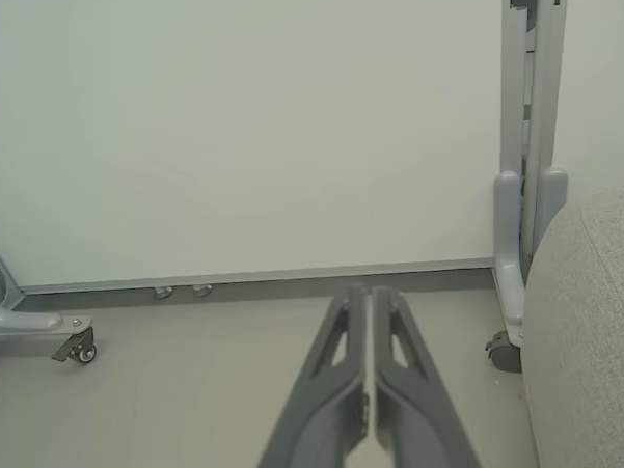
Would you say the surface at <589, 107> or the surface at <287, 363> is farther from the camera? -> The surface at <287, 363>.
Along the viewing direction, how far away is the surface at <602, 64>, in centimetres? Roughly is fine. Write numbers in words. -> Sixty-six centimetres.
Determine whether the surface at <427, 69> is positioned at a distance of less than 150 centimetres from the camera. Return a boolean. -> True
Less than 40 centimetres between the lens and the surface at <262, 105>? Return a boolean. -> False
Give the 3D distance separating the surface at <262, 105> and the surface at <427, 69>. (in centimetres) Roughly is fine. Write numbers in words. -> Twenty-five centimetres.
